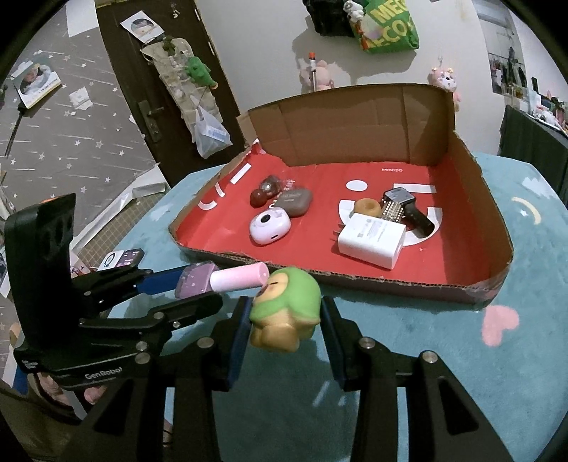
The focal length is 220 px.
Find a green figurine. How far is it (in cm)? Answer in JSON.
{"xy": [284, 313], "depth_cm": 9.9}
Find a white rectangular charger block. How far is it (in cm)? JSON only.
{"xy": [371, 239], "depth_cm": 18.9}
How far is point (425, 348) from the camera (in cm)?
12.9
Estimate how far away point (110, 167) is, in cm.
69.2
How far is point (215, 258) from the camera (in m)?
0.24
